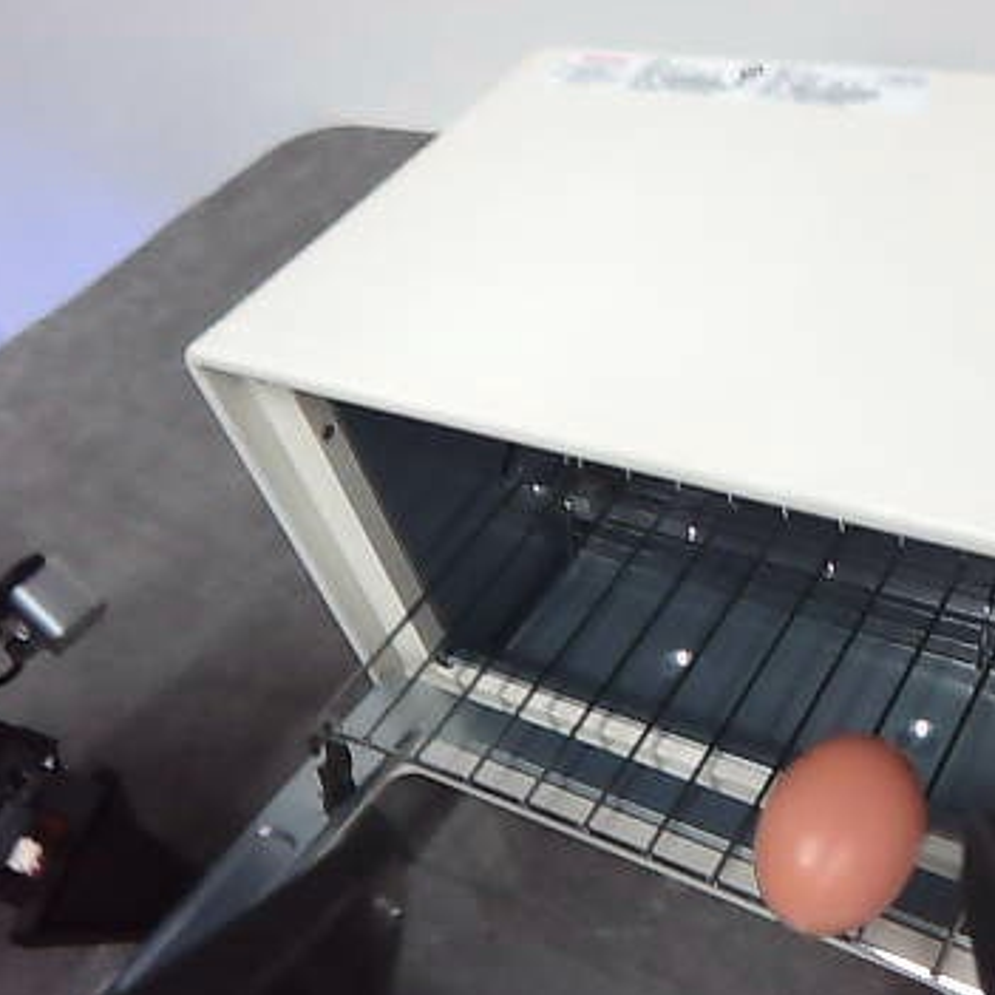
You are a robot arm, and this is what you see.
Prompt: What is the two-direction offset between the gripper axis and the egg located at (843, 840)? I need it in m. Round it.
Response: Right 0.04 meters, down 0.12 meters.

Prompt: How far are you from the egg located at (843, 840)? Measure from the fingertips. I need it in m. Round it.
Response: 0.22 meters.

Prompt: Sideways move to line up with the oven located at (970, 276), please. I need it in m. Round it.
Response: Right 0.08 meters.

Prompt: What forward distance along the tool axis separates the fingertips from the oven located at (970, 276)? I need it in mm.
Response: 244 millimeters.

